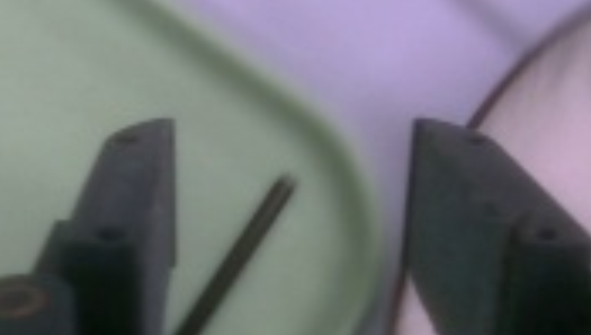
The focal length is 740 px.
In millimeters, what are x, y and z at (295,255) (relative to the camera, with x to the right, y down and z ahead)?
(0, 19, 164)

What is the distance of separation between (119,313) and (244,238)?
3.44 inches

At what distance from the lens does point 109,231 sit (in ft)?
0.251

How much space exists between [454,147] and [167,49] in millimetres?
87

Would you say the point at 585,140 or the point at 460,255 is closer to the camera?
the point at 460,255

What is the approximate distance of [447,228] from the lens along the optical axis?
0.090 m

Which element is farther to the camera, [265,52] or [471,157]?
[265,52]

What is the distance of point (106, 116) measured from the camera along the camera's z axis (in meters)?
0.159

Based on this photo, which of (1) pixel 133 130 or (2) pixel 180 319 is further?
(2) pixel 180 319

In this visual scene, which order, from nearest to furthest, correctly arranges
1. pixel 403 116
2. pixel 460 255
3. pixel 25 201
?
pixel 460 255, pixel 25 201, pixel 403 116

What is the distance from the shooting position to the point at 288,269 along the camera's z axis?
164 mm

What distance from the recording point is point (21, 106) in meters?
0.155

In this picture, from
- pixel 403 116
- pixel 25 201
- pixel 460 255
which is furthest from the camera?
pixel 403 116

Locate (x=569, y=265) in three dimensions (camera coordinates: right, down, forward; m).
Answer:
(0.026, 0.009, 0.073)

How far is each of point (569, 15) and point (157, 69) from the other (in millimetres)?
102

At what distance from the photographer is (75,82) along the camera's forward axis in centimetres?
15.8

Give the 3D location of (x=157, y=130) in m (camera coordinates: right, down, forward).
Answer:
(-0.020, -0.005, 0.104)

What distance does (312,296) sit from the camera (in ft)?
0.537

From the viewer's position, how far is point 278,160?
0.541 feet

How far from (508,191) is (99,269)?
1.76 inches

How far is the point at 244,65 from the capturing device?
0.162 m

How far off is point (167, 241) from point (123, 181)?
1.1cm
